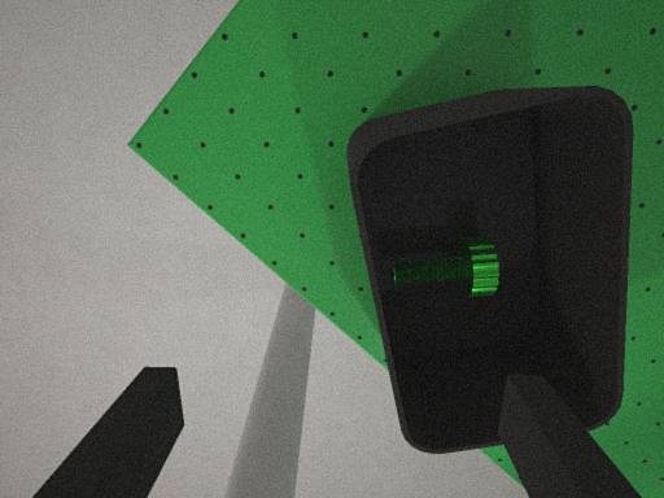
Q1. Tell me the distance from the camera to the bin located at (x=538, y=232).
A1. around 26.8 cm

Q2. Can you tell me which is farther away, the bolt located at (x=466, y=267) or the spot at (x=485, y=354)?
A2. the spot at (x=485, y=354)

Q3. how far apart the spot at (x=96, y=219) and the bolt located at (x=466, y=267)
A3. around 117.2 cm

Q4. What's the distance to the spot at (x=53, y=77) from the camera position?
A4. around 101.4 cm

